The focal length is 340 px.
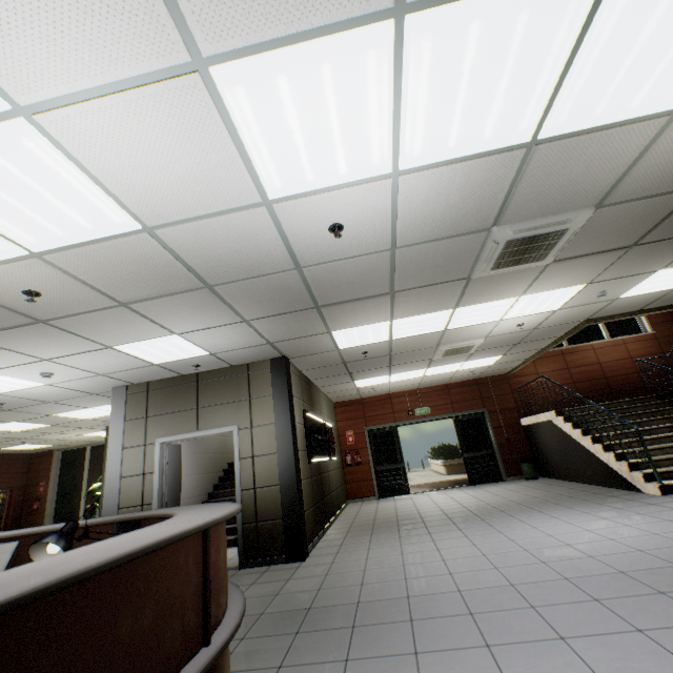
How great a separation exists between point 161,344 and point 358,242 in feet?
11.1

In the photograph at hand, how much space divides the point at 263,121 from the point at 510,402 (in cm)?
1167

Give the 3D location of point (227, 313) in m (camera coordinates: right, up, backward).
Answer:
(-1.39, 0.29, -4.30)

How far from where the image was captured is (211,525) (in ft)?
4.33

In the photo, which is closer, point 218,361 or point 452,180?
point 452,180

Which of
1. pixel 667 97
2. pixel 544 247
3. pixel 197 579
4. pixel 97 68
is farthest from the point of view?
pixel 544 247

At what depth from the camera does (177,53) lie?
1.63 m

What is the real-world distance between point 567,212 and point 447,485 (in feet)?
34.4

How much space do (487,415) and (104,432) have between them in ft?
41.6

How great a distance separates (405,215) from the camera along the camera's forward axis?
299 centimetres

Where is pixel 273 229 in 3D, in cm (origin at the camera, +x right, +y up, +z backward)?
(-54, 93, -292)

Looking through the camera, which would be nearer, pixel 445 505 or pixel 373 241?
pixel 373 241

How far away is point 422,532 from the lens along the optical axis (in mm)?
5738

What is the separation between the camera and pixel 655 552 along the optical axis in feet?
11.4

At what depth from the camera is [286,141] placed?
84.7 inches

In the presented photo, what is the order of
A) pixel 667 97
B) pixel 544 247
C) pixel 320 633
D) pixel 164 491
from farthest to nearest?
pixel 164 491 → pixel 544 247 → pixel 320 633 → pixel 667 97

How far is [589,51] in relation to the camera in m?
1.90

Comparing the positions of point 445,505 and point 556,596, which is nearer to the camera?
point 556,596

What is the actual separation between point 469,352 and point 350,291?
4724 mm

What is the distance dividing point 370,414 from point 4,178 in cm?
1083

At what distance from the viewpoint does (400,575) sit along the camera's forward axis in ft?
12.8

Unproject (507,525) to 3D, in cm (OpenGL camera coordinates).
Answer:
(273, -302, -538)

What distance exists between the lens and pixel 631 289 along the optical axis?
561 centimetres
